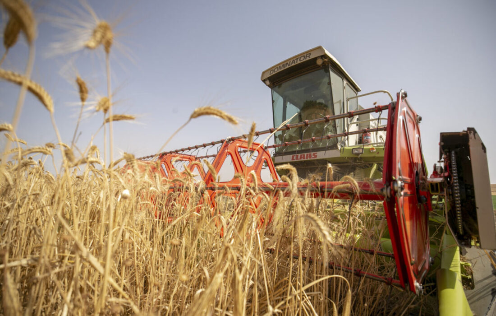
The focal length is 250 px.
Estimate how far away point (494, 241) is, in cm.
140.5
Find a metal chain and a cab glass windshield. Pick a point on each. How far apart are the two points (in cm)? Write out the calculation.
Metal chain: pixel (456, 193), depth ≈ 150.8 cm
Cab glass windshield: pixel (303, 109), depth ≈ 416.2 cm
Difference across the image ≈ 108.9 cm
Depth difference = 416.2 - 150.8 = 265.4 cm
Total distance = √(difference across the image² + depth difference²) = √(108.9² + 265.4²) = 286.9 cm
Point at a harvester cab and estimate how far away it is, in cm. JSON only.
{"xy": [322, 100], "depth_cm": 395.5}
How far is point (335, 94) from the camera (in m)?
3.876
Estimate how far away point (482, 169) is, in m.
1.468
